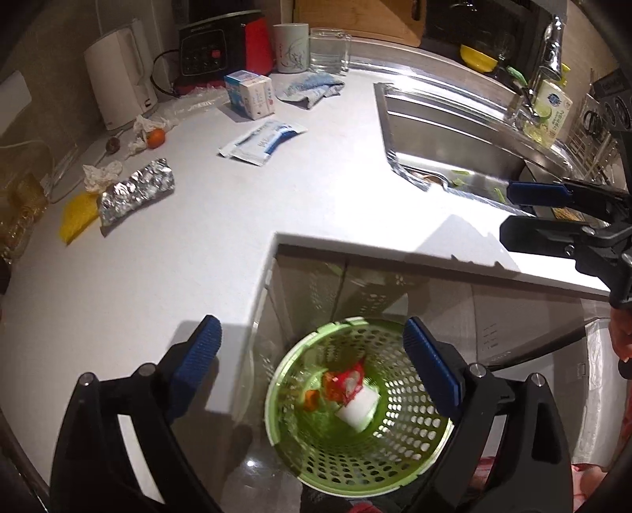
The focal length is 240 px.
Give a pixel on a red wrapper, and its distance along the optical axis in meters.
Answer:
[348, 383], 0.445 meters

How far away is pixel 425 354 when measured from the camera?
87mm

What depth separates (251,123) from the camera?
1.077 ft

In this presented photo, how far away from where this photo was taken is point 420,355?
3.60 inches

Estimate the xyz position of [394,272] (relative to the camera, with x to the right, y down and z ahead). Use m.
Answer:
(0.091, 0.018, 0.256)

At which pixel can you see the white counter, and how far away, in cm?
[237, 221], 22.3 cm

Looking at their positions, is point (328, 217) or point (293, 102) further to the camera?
point (293, 102)

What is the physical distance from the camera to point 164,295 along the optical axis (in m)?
0.181

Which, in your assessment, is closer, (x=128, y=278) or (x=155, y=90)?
(x=128, y=278)

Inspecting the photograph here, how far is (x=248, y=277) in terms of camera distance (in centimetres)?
19.2

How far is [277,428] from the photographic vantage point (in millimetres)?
262

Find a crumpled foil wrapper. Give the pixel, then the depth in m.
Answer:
(136, 193), 0.246 m

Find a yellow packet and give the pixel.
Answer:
[77, 217]

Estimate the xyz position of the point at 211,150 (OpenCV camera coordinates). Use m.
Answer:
(-0.136, -0.144, 0.290)

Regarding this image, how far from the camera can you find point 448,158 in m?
0.573

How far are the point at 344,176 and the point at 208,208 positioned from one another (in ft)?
0.493

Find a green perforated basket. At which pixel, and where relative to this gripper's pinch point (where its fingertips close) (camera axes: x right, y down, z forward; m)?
[316, 454], offset (0.010, 0.333, 0.211)

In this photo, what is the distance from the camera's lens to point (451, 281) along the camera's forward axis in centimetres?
25.2

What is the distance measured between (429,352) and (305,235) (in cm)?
15.2

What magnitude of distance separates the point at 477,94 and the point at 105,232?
903 mm

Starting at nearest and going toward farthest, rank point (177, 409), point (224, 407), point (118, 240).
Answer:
point (177, 409) → point (224, 407) → point (118, 240)

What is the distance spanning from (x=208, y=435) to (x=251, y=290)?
119mm
